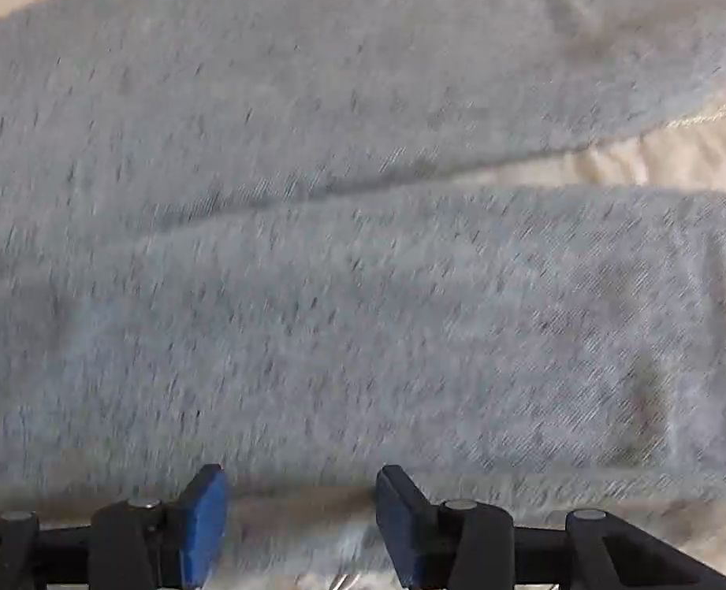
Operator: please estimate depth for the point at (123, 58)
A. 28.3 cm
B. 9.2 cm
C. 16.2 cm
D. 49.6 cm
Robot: A
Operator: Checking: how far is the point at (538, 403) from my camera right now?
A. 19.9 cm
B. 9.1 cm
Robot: A
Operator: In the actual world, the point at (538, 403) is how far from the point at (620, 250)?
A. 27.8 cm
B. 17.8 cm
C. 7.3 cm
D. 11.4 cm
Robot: C
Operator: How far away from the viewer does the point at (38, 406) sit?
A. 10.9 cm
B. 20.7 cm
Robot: B
